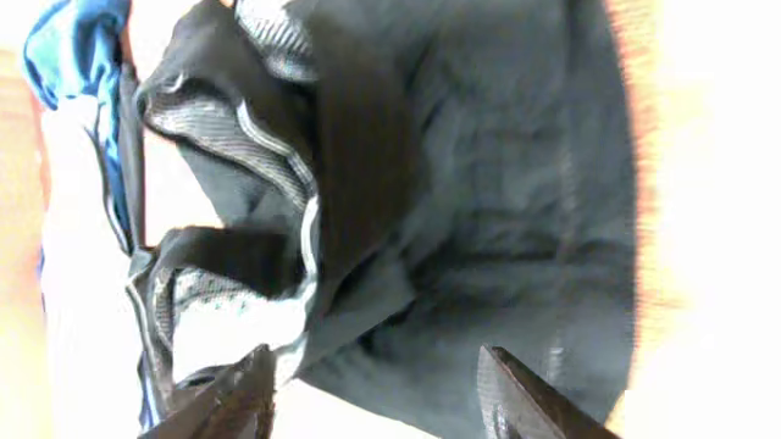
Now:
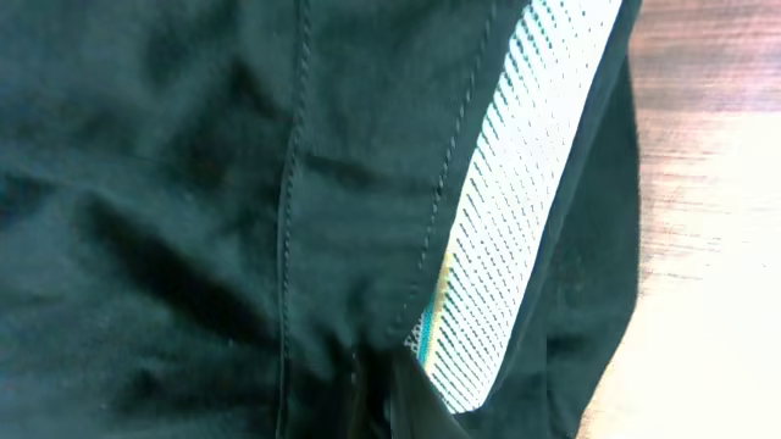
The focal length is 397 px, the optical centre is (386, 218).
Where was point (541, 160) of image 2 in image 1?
out of view
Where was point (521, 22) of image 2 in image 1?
out of view
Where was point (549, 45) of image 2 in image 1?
out of view
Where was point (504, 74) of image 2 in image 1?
out of view
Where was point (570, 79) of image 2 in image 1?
out of view
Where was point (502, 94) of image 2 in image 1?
out of view
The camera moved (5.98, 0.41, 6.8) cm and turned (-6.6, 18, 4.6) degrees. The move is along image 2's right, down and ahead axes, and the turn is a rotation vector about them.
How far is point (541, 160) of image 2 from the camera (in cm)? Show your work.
Same point in image 1: out of view, so can't triangulate
Depth ≈ 10.2 cm
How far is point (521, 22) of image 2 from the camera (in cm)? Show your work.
Same point in image 1: out of view, so can't triangulate
Depth ≈ 9.2 cm
